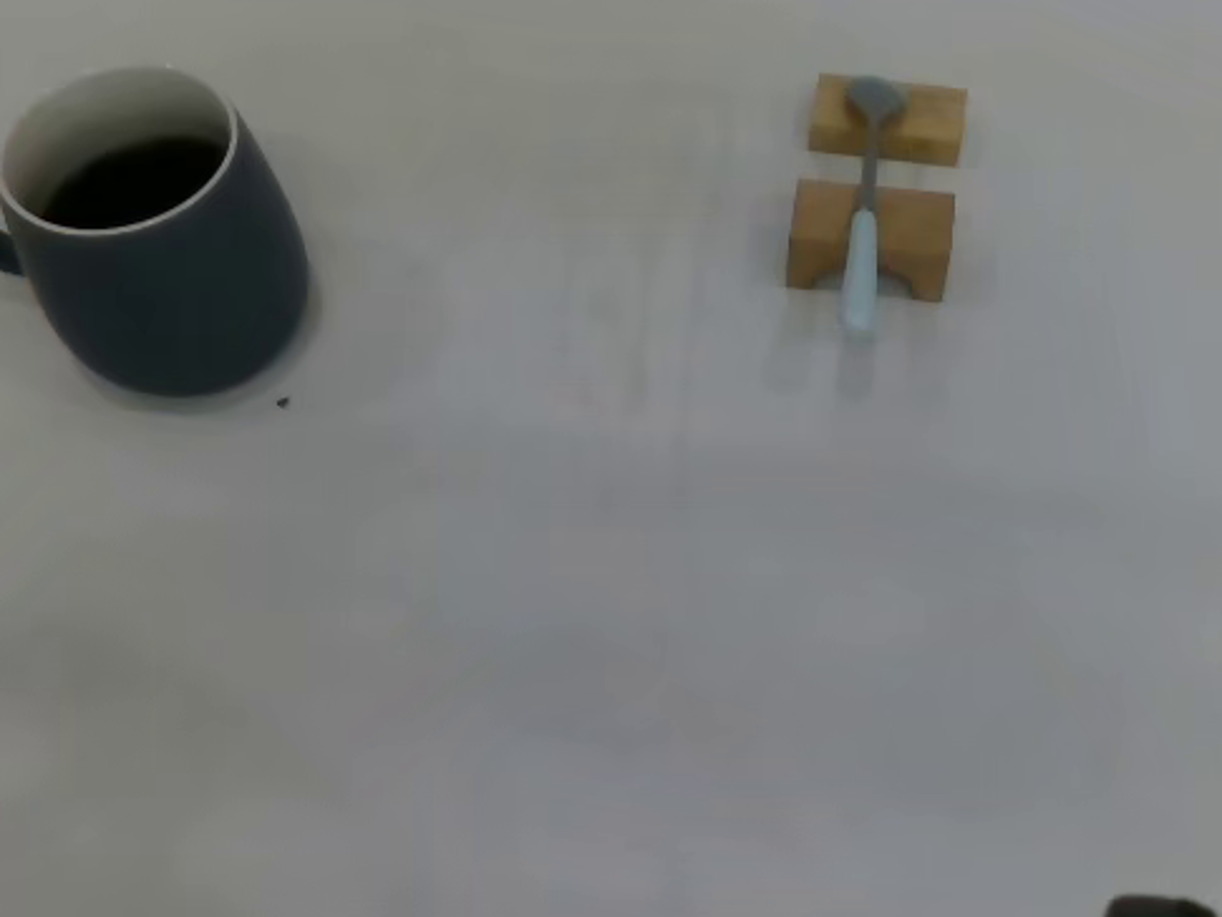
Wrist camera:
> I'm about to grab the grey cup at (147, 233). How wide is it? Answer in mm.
About 88 mm.
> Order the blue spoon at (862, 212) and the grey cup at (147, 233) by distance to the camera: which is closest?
The grey cup.
